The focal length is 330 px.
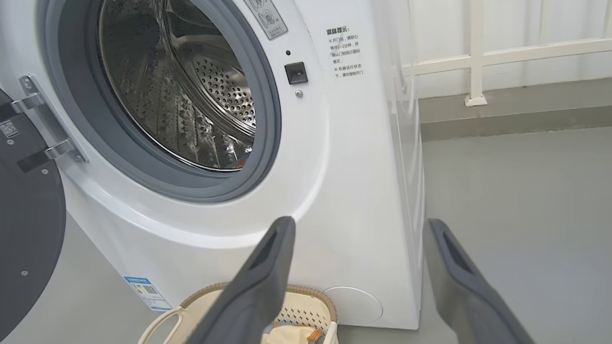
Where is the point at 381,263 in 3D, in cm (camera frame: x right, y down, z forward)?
(10.7, 13.0, 44.9)

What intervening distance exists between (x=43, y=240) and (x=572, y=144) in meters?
1.167

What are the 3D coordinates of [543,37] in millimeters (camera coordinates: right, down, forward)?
(701, -401, 861)

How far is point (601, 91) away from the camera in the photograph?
33.66 inches

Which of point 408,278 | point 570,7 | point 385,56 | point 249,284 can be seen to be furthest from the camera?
point 570,7

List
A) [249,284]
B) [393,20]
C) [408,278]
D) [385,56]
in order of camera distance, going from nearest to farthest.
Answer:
1. [249,284]
2. [385,56]
3. [393,20]
4. [408,278]

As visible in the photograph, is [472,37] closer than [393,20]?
No

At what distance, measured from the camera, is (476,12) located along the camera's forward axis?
0.861 m

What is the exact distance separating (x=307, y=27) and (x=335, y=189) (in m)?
0.187

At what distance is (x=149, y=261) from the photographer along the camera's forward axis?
62.1 centimetres

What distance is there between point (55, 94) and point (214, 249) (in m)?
0.317

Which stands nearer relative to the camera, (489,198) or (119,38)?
(119,38)

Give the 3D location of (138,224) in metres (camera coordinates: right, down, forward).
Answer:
(-0.275, 0.088, 0.571)

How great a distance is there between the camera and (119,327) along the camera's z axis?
29.81 inches

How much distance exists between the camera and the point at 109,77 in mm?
549

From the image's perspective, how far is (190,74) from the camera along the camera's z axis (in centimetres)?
79.3

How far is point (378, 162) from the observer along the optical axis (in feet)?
1.191

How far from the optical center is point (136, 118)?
59.0 centimetres

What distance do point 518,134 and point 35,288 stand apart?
45.54 inches

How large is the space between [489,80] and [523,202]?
530 millimetres

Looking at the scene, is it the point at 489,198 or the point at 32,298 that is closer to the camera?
the point at 32,298

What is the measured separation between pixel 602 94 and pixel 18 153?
4.414 ft

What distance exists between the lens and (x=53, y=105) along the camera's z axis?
1.647ft
